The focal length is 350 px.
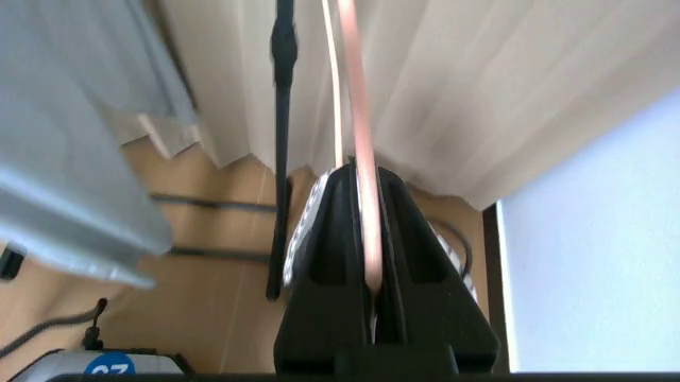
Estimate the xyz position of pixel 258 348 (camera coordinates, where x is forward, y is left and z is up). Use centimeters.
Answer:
(93.9, 20.5, -43.0)

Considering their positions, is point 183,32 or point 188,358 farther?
point 188,358

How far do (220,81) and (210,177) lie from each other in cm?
38.0

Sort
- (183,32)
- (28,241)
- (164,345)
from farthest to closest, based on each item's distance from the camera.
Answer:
(164,345), (183,32), (28,241)

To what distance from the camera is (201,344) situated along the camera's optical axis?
0.92m

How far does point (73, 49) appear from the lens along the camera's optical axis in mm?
471

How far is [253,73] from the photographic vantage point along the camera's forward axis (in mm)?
744

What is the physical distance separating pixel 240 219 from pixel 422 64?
66.4 cm

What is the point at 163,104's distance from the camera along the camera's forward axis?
74.0 centimetres

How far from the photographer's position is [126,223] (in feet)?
1.98

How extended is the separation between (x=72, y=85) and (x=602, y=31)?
806 mm

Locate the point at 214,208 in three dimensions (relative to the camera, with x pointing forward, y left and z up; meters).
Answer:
(1.028, 0.356, -0.054)

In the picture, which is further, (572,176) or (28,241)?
(572,176)

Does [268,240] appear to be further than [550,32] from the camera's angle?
Yes

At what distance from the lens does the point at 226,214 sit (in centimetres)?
103.0

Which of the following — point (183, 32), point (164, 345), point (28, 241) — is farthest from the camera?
point (164, 345)

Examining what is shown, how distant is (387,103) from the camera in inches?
31.95

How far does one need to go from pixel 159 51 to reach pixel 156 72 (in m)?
0.05

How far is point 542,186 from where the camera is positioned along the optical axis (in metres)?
0.94

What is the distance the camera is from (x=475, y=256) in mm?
1115

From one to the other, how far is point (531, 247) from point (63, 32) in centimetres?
110.0

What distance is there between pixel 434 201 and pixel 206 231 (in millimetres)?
721

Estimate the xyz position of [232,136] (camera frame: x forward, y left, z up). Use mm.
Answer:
(976, 287, 152)
